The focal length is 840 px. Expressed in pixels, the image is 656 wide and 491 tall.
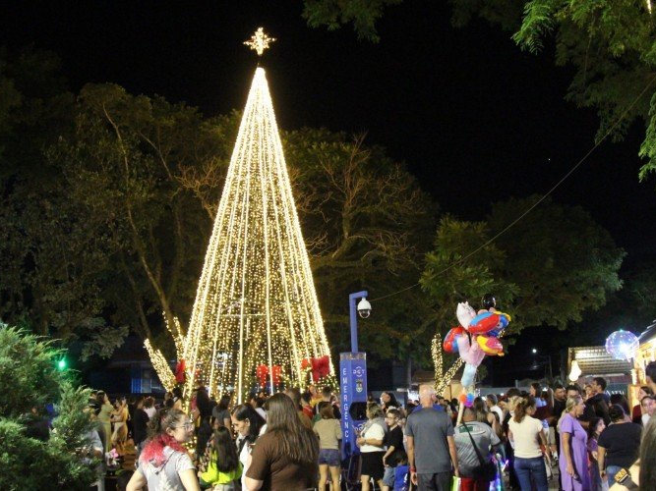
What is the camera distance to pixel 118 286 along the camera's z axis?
111ft

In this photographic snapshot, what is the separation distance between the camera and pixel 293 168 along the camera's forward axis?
28165 mm

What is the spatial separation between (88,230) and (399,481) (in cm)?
1745

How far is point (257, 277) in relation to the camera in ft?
75.5

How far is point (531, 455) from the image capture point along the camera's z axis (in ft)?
34.1

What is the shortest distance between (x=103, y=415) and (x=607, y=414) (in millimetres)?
9235

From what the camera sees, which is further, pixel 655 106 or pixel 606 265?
pixel 606 265

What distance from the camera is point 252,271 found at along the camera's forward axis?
74.5 feet

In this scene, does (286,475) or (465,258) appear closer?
(286,475)

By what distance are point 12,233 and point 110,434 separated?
40.1ft

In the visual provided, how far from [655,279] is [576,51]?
132ft

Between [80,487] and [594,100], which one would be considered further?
[594,100]

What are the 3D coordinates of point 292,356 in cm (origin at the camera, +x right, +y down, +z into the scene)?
(-94, 297, 2240)

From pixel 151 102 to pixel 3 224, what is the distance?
6281 mm

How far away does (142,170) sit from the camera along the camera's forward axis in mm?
27196

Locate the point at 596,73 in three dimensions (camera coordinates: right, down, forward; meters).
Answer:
(3.66, -2.35, 11.50)

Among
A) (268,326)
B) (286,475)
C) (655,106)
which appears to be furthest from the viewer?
(268,326)

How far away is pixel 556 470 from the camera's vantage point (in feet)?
59.2

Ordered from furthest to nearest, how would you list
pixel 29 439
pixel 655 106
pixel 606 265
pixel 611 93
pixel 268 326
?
pixel 606 265
pixel 268 326
pixel 611 93
pixel 655 106
pixel 29 439

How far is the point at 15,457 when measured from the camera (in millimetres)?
7194

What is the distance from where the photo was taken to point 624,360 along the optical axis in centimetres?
2838

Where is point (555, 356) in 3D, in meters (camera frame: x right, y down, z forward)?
(14.93, 7.34, 55.41)

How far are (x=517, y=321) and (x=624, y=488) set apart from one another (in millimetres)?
33881
